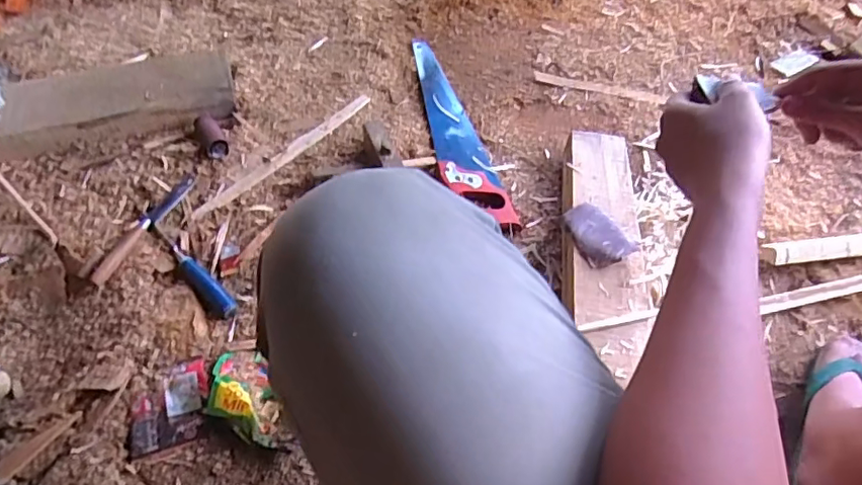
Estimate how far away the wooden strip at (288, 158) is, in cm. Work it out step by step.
Opposite edges: (192, 220), (369, 97)
Physical size ≈ 34.4 cm
Size in the image = √((369 - 192)² + (220 - 97)²) = 216 px
Focal length ≈ 560 px
Depth = focal length · physical size / size in the image = 560 · 34.4 / 216 = 89.2 cm
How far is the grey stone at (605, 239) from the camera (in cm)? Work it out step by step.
Opposite edges: (567, 210), (620, 261)
Physical size ≈ 10.1 cm
Size in the image = √((620 - 567)² + (261 - 210)²) = 74 px
Depth = focal length · physical size / size in the image = 560 · 10.1 / 74 = 76.4 cm
